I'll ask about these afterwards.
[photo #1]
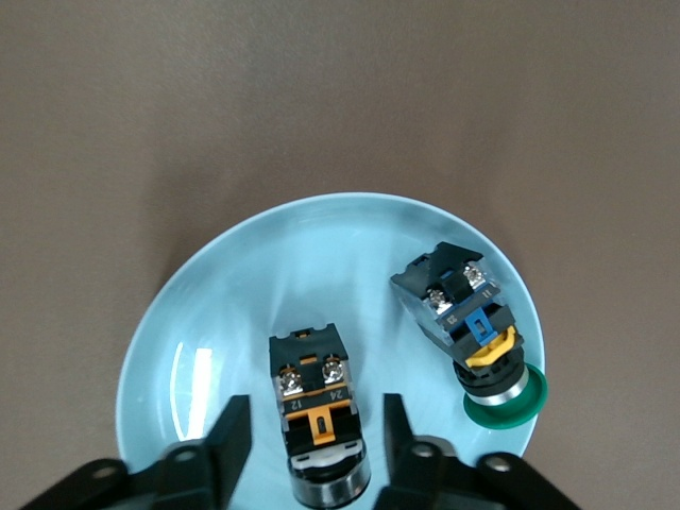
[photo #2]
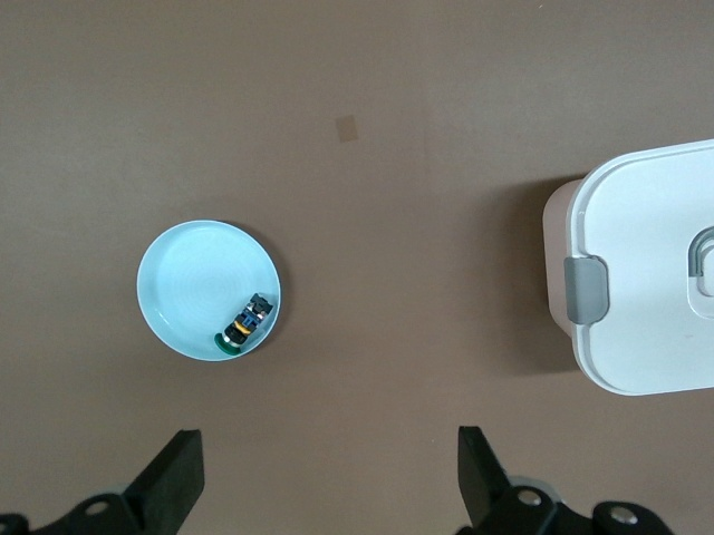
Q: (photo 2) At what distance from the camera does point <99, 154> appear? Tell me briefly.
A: In camera coordinates, point <99, 154> has a depth of 54.5 centimeters.
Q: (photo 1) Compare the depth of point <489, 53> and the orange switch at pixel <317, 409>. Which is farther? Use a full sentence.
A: Of the pair point <489, 53> and the orange switch at pixel <317, 409>, the one farther out is point <489, 53>.
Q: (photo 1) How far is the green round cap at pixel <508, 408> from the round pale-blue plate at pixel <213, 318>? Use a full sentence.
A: In the real scene, the green round cap at pixel <508, 408> and the round pale-blue plate at pixel <213, 318> are separated by 13.2 centimeters, point to point.
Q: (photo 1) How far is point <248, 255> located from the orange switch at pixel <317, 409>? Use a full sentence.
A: The straight-line distance between point <248, 255> and the orange switch at pixel <317, 409> is 6.6 centimeters.
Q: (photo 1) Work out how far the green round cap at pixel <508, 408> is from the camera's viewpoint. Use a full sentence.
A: Seen from the camera, the green round cap at pixel <508, 408> lies at a depth of 17.6 centimeters.
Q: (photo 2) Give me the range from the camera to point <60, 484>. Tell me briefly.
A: The camera is separated from point <60, 484> by 62.7 centimeters.
